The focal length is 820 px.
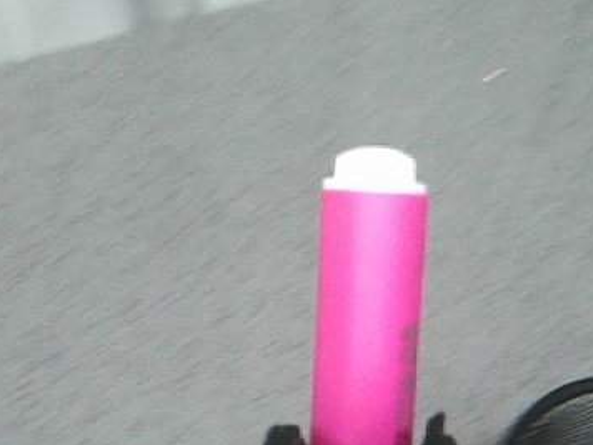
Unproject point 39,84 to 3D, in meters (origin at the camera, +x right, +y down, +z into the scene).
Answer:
(-0.144, -0.077, 0.484)

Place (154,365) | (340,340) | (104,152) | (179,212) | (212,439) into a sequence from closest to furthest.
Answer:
(340,340), (212,439), (154,365), (179,212), (104,152)

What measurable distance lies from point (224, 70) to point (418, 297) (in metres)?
0.40

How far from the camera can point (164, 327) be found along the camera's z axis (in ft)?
1.23

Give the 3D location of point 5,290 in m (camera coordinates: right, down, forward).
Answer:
(-0.133, 0.032, 0.390)

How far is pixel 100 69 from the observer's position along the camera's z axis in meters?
0.49

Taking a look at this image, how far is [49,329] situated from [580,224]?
261 millimetres

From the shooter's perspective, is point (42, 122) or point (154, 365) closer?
point (154, 365)

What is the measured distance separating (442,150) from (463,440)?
0.566ft

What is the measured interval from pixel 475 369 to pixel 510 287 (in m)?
0.05

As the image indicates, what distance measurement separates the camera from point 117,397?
35.3 centimetres

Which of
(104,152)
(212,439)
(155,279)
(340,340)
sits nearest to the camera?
(340,340)

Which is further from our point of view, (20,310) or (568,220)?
(568,220)

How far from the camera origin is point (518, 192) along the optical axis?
0.43 m

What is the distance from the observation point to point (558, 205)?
1.373 feet

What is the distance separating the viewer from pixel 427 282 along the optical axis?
38.9 centimetres

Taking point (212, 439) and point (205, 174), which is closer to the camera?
point (212, 439)

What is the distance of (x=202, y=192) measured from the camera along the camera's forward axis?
0.43 m

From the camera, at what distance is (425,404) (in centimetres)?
34.6

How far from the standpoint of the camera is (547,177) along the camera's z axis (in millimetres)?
432

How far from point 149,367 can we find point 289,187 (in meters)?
0.12

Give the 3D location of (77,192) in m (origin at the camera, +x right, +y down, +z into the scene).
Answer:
(-0.110, -0.015, 0.430)

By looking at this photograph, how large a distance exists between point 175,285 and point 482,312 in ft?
0.47
